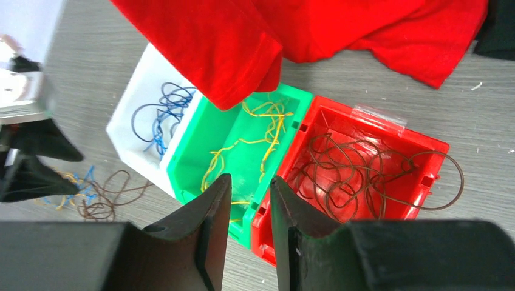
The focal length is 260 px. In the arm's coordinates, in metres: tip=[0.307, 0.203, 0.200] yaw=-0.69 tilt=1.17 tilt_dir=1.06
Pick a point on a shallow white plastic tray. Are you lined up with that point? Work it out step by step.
Shallow white plastic tray: pixel (154, 72)
Going straight down, the gripper lands at: (309, 200)
Error right in the image ≈ -0.194 m
Error up in the image ≈ 0.177 m
Image right, in the arm's axes = (cos(yaw), sin(yaw)) = (cos(-0.69), sin(-0.69)) = (0.771, -0.637)
Image up, in the arm's axes = (-sin(yaw), cos(yaw)) = (0.637, 0.771)
Move = error right * image right + error up * image up = -0.194 * (0.771, -0.637) + 0.177 * (0.637, 0.771) = (-0.037, 0.260) m
Target = tip + move = (0.307, 0.203) + (-0.037, 0.260) = (0.270, 0.463) m
Distance to move = sqrt((-0.037)^2 + 0.260^2) = 0.263 m
Lined up (within 0.02 m)? 0.263 >= 0.02, so no
